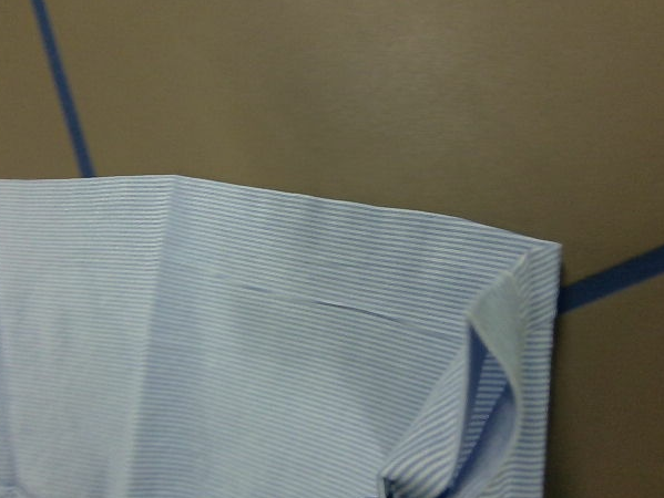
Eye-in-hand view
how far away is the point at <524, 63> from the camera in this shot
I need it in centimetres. 23.0 centimetres
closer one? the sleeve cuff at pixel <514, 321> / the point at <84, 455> the sleeve cuff at pixel <514, 321>
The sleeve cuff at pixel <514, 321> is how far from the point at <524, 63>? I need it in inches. 4.6 inches
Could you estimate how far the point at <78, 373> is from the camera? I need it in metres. 0.290 metres
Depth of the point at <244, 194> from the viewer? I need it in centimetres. 27.0 centimetres
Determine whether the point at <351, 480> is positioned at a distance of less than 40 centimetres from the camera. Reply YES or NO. YES
